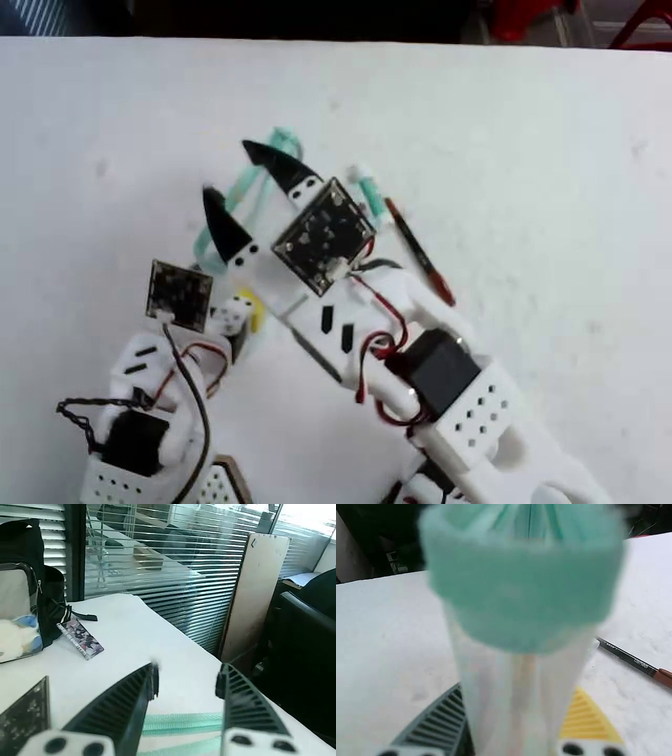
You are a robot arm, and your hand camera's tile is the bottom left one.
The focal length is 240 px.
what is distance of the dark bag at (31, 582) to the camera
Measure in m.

Approx. 0.399 metres

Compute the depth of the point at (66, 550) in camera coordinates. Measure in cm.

Approx. 61.9 centimetres

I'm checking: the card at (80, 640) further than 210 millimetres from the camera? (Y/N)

Y

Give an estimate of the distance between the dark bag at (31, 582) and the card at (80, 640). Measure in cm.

Approx. 14.5 centimetres

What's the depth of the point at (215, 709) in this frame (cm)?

Approx. 45.3 centimetres

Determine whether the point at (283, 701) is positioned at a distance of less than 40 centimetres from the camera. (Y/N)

N

